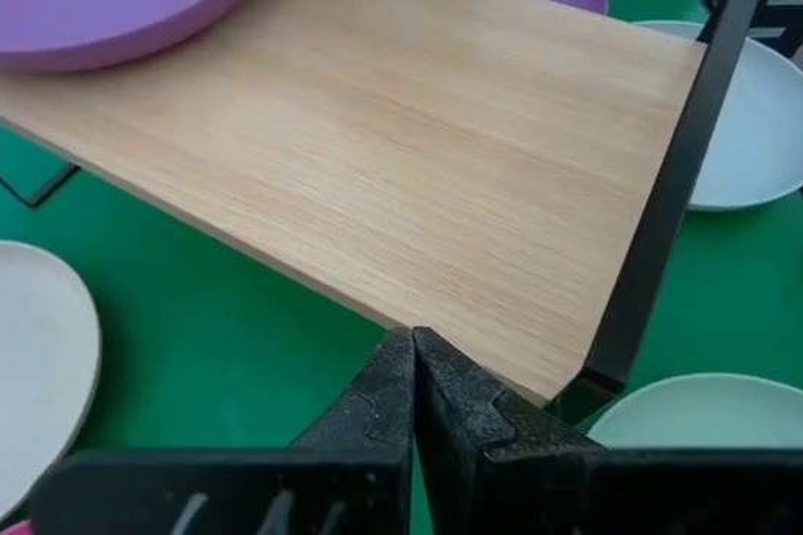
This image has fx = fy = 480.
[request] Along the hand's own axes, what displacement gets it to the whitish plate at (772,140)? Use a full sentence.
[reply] Relative to the jaws and in their own frame, the whitish plate at (772,140) is 11.8 in to the right, 1.0 in up and 11.2 in forward.
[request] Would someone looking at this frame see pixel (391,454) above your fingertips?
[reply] No.
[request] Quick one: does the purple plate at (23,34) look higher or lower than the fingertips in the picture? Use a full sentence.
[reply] The purple plate at (23,34) is higher in the picture.
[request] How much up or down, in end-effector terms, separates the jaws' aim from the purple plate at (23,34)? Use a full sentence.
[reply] In the gripper frame, the vertical correction needed to align with the purple plate at (23,34) is 3.4 in up.
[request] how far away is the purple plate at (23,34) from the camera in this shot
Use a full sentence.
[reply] Relative to the camera, the purple plate at (23,34) sits at a depth of 9.6 in.
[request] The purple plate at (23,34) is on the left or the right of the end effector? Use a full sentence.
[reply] Aligning the TCP with the purple plate at (23,34) requires a shift to the left.
